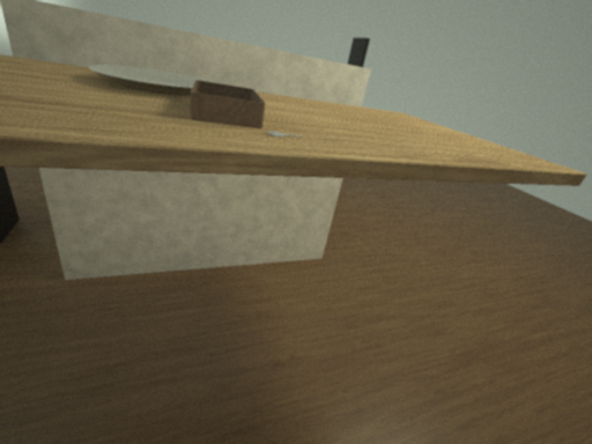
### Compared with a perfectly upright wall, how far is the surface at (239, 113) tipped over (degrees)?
0 deg

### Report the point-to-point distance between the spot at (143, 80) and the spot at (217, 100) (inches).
15.1 inches

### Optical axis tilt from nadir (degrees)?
62 deg

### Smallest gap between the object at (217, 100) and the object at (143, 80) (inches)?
0.3 inches

